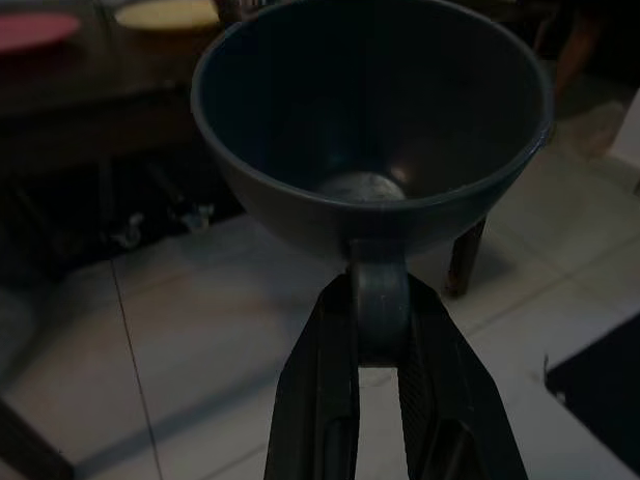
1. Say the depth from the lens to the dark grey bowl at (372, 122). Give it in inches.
6.2 inches.
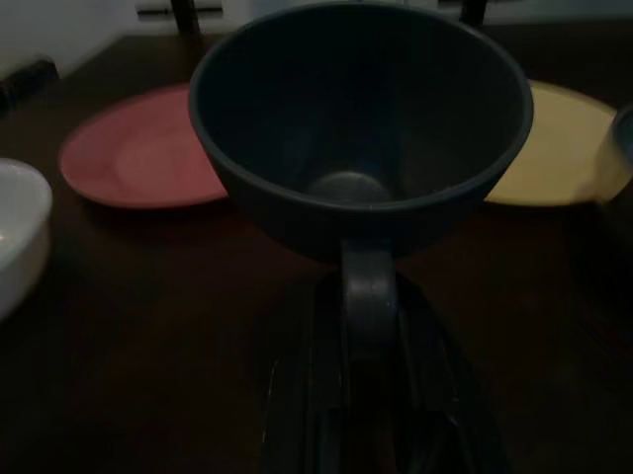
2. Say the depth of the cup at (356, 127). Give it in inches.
6.4 inches.
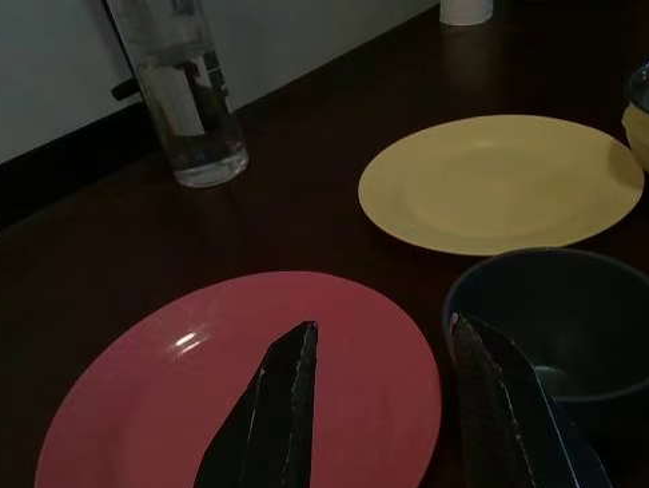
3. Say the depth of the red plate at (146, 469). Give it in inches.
10.3 inches.
